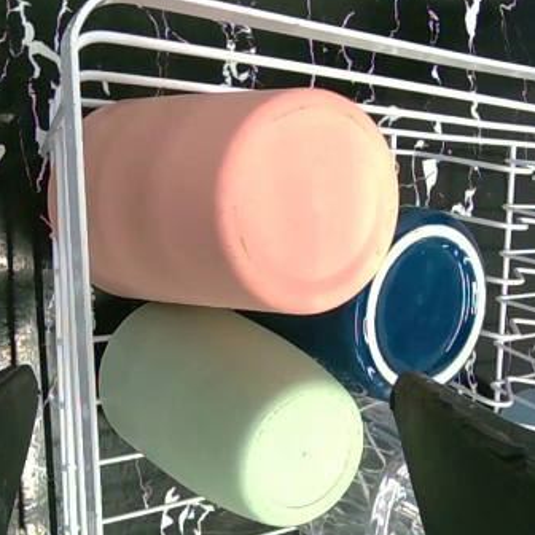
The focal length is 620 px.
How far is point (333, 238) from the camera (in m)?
0.17
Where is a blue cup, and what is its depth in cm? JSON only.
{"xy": [416, 319], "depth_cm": 25.7}
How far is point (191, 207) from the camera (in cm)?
16.1
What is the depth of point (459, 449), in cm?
11.1
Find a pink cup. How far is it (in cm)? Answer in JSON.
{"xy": [252, 199], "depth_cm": 15.6}
